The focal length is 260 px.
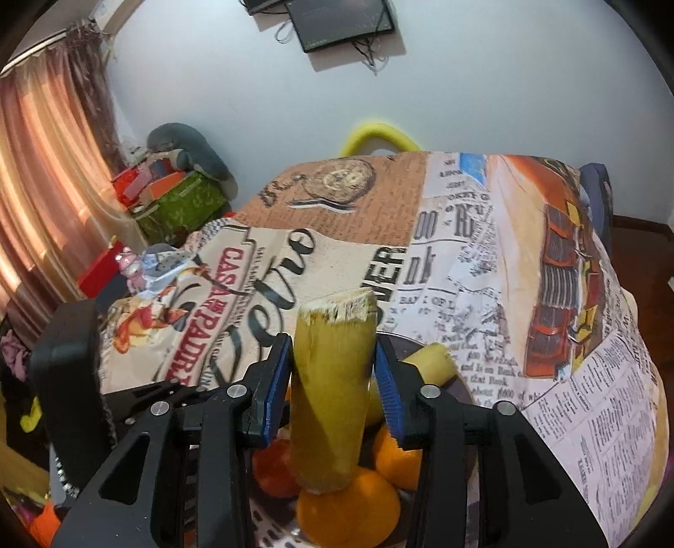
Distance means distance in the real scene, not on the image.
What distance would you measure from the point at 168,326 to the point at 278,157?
3.932ft

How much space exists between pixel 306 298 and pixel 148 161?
1.632 meters

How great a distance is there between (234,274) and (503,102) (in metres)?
1.192

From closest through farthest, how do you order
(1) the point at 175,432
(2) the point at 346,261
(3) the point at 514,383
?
(1) the point at 175,432, (3) the point at 514,383, (2) the point at 346,261

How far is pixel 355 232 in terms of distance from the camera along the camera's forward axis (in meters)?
0.377

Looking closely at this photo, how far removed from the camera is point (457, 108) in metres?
0.829

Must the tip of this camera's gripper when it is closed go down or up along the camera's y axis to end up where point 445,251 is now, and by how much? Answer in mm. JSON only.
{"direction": "up", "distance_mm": 70}

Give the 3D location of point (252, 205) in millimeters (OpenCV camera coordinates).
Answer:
(-146, -142, 470)

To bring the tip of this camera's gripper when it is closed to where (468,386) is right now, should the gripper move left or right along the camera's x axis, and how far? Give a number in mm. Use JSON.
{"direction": "right", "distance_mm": 111}

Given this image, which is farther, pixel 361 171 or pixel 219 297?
pixel 361 171

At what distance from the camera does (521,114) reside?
2.340ft

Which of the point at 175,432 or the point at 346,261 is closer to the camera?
the point at 175,432

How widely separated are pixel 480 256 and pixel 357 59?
3.433 feet

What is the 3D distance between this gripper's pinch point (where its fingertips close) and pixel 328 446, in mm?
49

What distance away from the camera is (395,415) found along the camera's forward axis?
7.2 centimetres

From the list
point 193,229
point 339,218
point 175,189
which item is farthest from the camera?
point 193,229

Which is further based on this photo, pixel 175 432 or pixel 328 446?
pixel 328 446

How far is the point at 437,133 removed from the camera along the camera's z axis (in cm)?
94.9

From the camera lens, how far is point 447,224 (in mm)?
315

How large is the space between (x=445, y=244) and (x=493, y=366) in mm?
163

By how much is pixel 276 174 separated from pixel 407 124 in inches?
29.90

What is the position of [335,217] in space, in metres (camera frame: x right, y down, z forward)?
(0.010, -0.097, 0.402)

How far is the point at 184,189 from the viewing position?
1.257 metres

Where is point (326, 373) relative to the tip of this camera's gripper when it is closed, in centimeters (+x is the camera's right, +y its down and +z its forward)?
(-0.2, 0.2, -2.7)

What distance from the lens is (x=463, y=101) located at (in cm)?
79.5

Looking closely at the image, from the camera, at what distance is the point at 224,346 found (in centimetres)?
28.6

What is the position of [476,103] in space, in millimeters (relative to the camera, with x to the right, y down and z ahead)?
(616, -734, 777)
